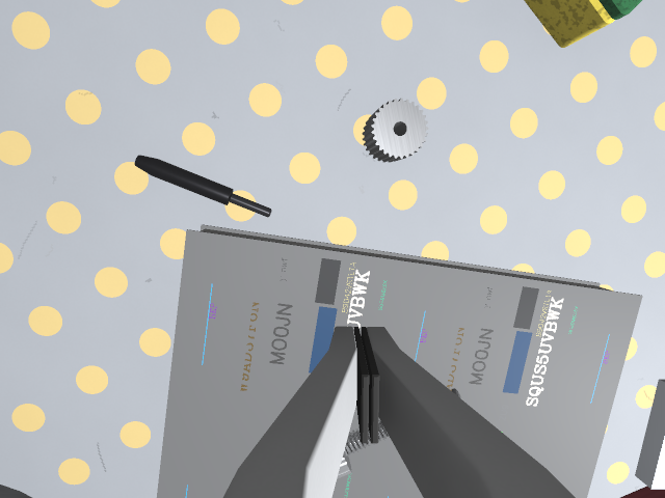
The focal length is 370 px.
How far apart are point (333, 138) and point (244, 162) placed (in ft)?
0.128

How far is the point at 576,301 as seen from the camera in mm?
159

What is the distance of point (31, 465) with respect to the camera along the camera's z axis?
0.548 feet

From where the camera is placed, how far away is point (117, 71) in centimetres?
14.8

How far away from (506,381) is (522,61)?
14.0 centimetres

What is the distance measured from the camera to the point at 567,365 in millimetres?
163

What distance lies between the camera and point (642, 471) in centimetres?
20.1

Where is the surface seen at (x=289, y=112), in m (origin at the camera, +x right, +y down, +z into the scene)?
(-0.018, -0.057, 0.157)

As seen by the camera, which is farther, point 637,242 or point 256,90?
point 637,242

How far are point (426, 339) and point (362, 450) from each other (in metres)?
0.055

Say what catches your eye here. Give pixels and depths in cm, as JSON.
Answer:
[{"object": "gear", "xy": [404, 127], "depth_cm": 14.7}, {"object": "plug", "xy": [196, 184], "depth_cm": 15.0}, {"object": "book", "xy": [434, 314], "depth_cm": 15.2}]

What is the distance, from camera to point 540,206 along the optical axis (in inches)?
6.92

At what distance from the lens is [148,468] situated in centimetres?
17.3

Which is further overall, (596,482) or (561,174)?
(596,482)

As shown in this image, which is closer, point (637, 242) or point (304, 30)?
point (304, 30)

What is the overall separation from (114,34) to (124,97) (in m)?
0.023

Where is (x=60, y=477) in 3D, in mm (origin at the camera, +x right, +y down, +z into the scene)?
(-123, 104, 169)

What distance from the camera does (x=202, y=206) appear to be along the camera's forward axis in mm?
159
